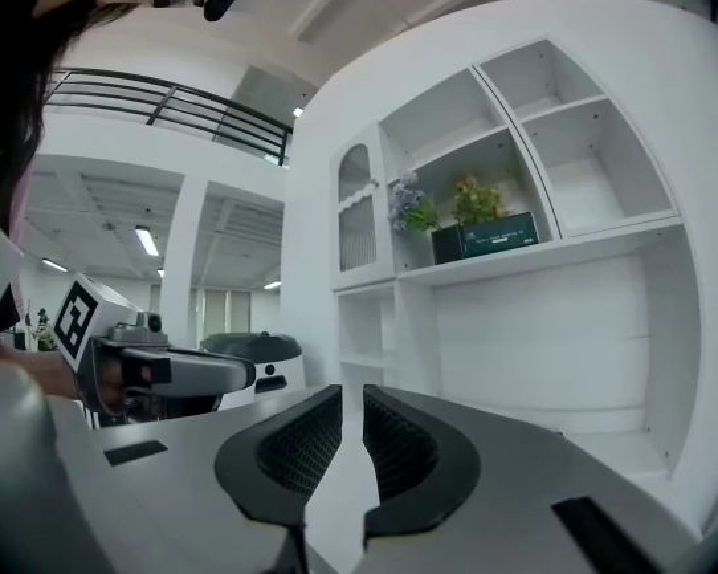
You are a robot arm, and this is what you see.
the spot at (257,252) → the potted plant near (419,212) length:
3.48 m.
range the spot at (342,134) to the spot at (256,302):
5.74 m.
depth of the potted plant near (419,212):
0.54 m.
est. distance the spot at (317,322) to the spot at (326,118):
1.87 m.
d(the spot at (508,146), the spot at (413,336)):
0.62 m.
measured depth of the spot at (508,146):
0.41 m.
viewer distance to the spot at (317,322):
1.32 m.
